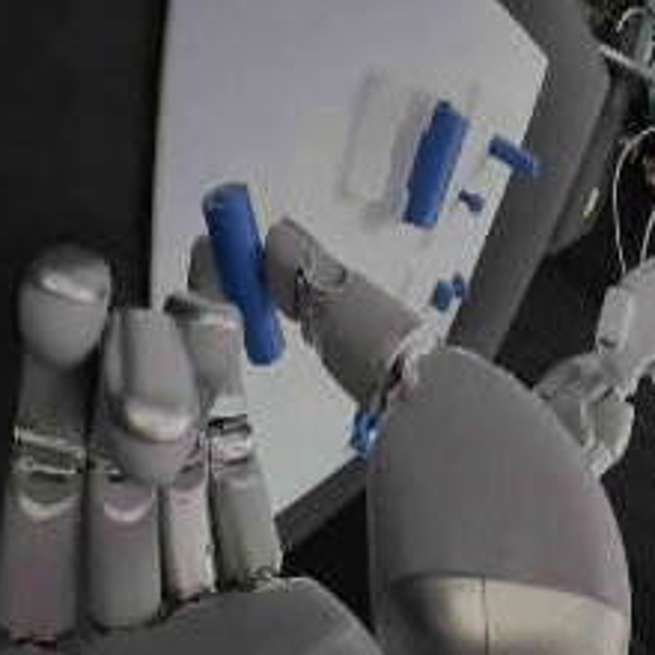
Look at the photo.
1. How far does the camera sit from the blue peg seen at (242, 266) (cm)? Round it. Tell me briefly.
The z-distance from the camera to the blue peg seen at (242, 266) is 12cm.
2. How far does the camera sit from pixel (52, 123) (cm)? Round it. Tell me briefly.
The z-distance from the camera to pixel (52, 123) is 10cm.
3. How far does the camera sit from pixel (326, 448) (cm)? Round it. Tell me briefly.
The z-distance from the camera to pixel (326, 448) is 37cm.
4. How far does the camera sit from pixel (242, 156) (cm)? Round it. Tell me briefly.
The z-distance from the camera to pixel (242, 156) is 16cm.
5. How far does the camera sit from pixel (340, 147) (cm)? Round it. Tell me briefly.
The z-distance from the camera to pixel (340, 147) is 20cm.
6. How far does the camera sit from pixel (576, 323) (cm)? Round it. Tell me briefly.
The z-distance from the camera to pixel (576, 323) is 220cm.
